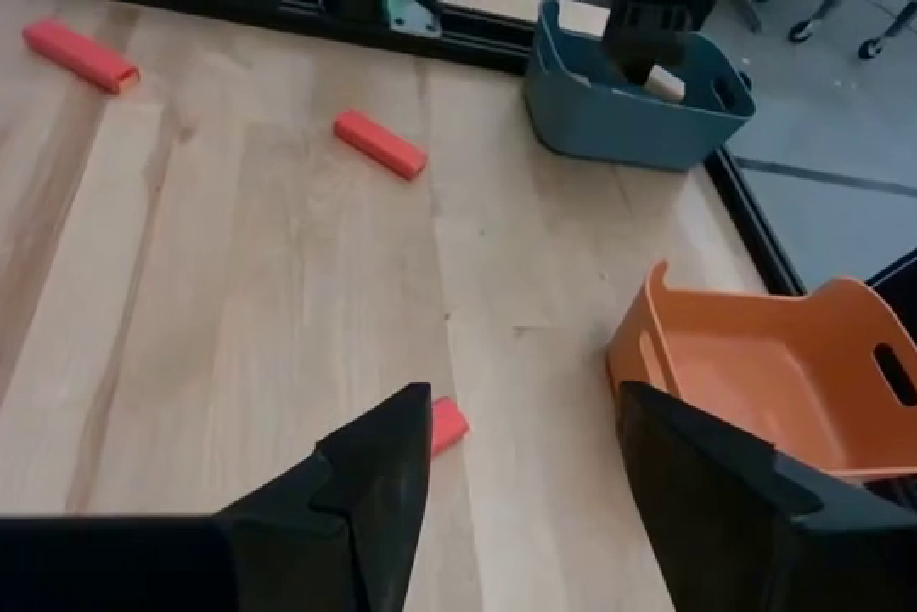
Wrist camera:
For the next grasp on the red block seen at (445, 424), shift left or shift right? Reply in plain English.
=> The answer is left.
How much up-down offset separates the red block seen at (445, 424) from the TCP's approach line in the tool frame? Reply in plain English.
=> Looks like 116 mm down.
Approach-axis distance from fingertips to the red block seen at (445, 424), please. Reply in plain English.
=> The red block seen at (445, 424) is 175 mm ahead.
